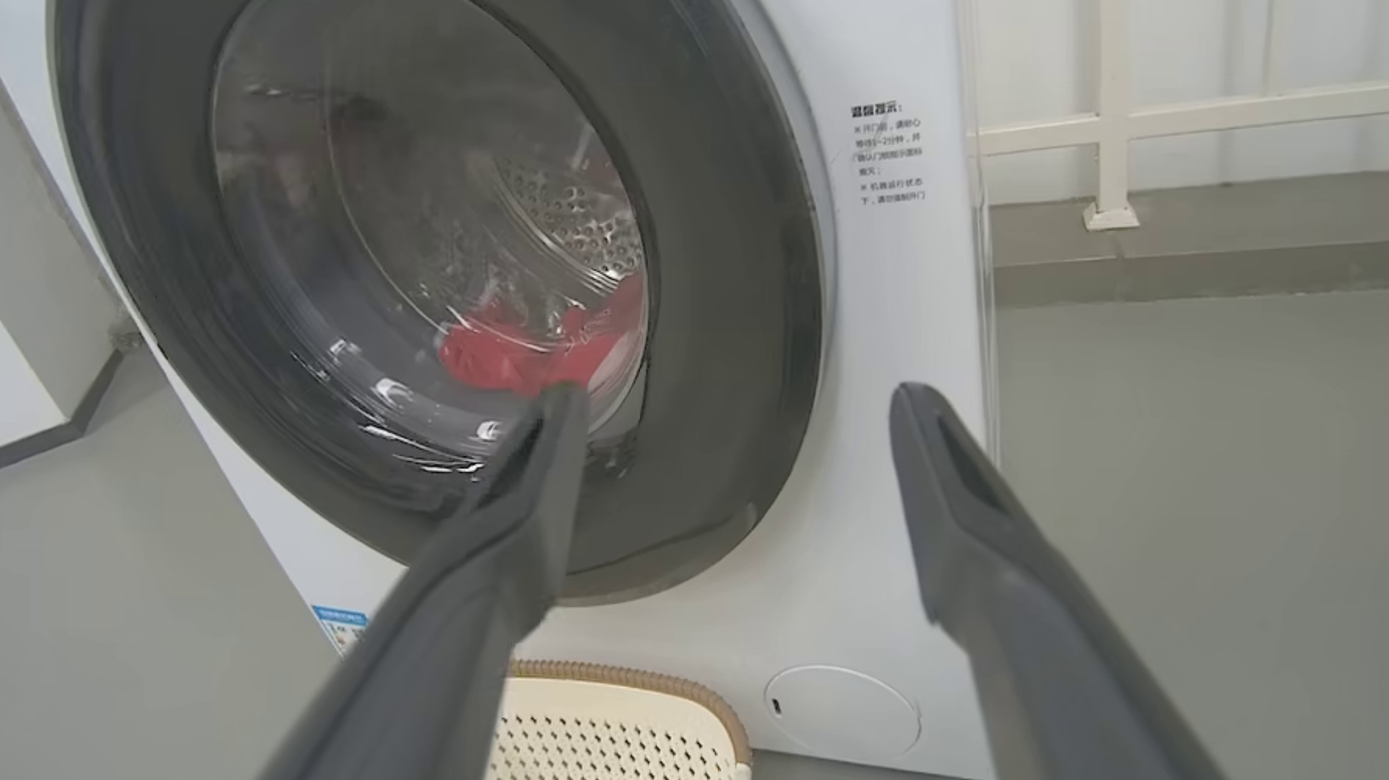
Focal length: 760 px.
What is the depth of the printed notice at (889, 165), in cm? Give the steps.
True size ≈ 4.1 cm
Edges: (884, 104), (893, 203)
Size in the image = √((893 − 884)² + (203 − 104)²) = 99 px
Depth = focal length × true size / size in the image = 760 × 4.1 / 99 = 31.5 cm
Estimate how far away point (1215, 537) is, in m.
0.62
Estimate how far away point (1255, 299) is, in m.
0.88
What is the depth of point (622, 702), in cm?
49.6
